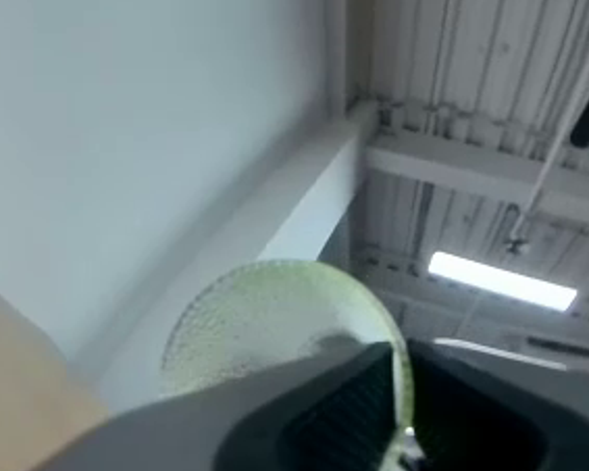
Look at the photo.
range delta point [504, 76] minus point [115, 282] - 0.4 m
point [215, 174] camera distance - 1.3 m
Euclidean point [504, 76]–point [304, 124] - 1.2 m
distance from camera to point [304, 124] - 1.7 m
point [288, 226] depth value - 1.4 m
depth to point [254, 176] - 1.5 m
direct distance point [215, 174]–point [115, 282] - 0.5 m
